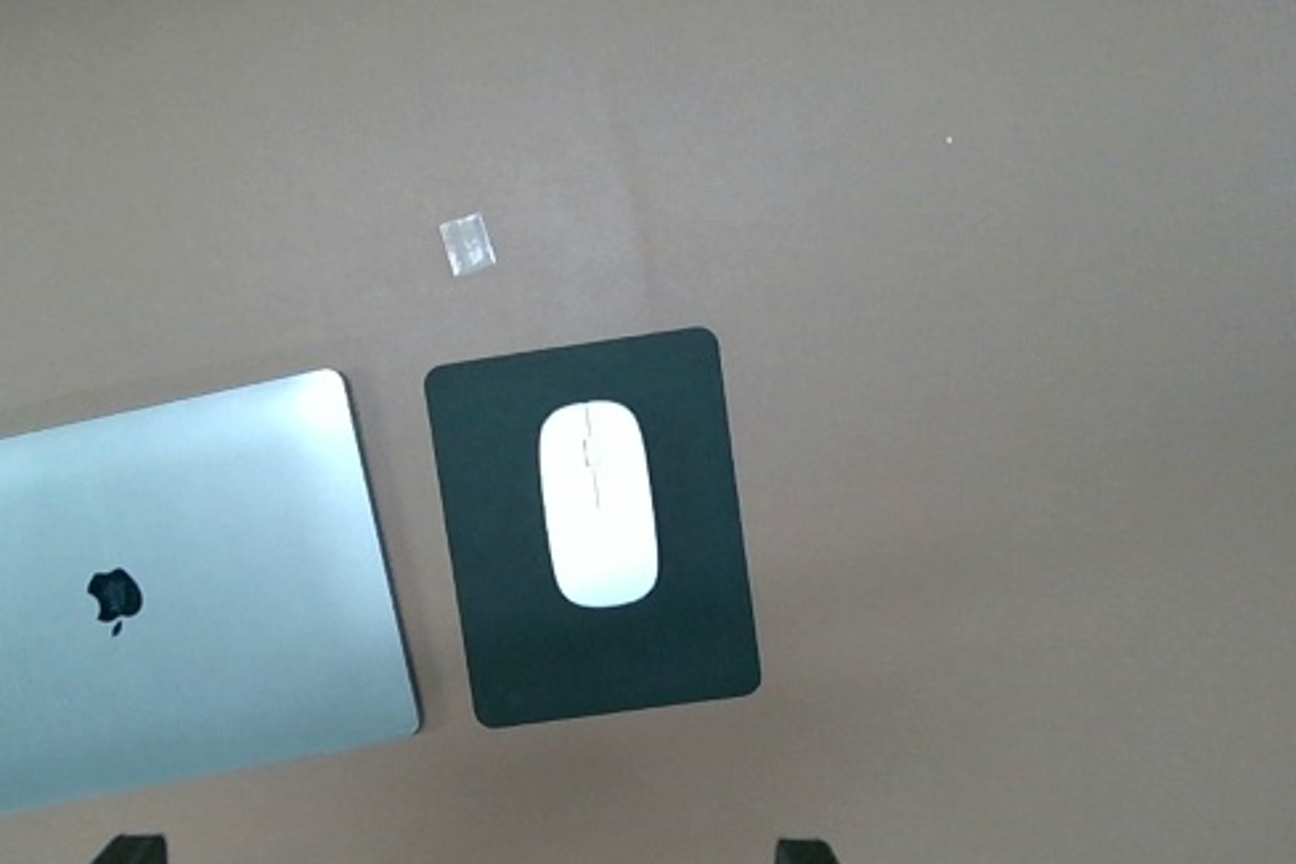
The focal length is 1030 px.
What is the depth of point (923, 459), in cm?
56.1
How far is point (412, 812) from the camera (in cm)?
59.1
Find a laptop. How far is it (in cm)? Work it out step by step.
Pixel: (139, 597)
Edges: (87, 423), (164, 780)
Apparent size = sqrt((164 - 87)**2 + (780 - 423)**2) = 365 px
Real size ~ 20.8 cm
Distance = focal length * real size / apparent size = 1030 * 20.8 / 365 = 58.7 cm
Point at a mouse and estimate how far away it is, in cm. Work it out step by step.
Pixel: (597, 491)
Edges: (585, 404), (610, 604)
Apparent size = sqrt((610 - 585)**2 + (604 - 404)**2) = 202 px
Real size ~ 11.2 cm
Distance = focal length * real size / apparent size = 1030 * 11.2 / 202 = 57.1 cm
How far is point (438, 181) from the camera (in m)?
0.559
